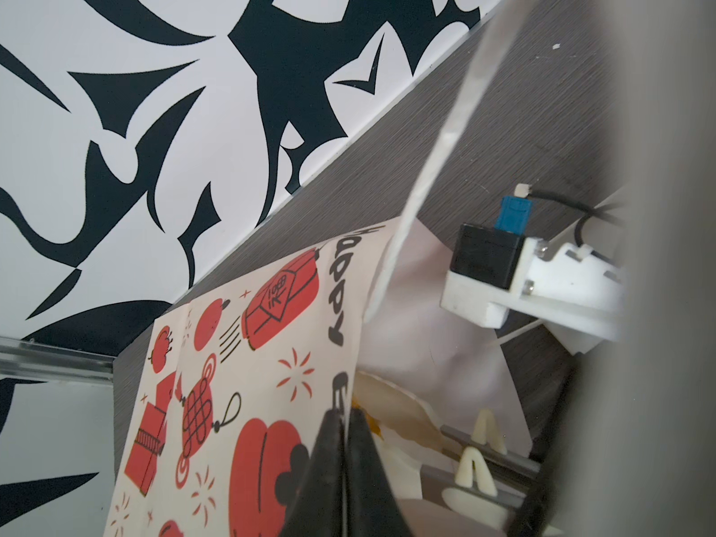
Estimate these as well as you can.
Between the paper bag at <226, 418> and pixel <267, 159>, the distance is 35.2 cm.
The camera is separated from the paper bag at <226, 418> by 13.0 cm.
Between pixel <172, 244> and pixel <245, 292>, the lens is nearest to pixel <245, 292>.
